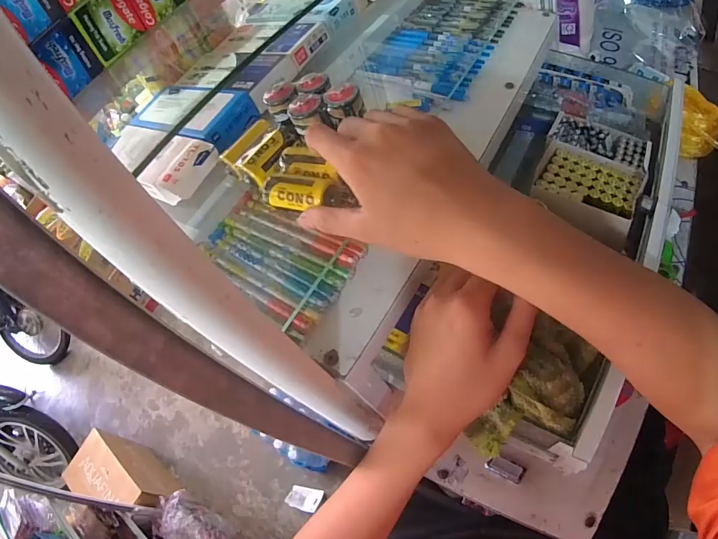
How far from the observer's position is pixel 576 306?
0.23 meters

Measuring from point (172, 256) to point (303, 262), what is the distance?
0.21m

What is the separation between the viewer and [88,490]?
1153 millimetres

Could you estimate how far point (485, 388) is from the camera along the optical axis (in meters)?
0.28

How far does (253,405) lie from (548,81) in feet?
1.72

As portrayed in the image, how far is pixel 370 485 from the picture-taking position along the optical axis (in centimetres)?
29.3

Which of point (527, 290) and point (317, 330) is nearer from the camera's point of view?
point (527, 290)

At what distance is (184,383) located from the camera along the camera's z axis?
0.499 ft

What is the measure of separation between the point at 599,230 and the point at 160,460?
164.0 centimetres

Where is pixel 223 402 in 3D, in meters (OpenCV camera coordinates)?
(-0.057, 0.057, 0.175)

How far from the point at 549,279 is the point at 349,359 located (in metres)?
0.15

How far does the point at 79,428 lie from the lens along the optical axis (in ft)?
5.08

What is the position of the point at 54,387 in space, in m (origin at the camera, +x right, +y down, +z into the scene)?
(-1.457, 0.598, 1.705)

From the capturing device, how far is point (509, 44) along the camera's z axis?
452 mm

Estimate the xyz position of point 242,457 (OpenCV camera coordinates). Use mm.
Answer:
(-408, 672, 1428)

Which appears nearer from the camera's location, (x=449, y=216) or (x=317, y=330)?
(x=449, y=216)

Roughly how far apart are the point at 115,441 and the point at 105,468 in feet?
0.62

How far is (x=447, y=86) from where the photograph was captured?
42.9 cm

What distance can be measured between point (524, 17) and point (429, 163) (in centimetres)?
38.4

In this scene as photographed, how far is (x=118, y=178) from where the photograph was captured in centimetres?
12.6
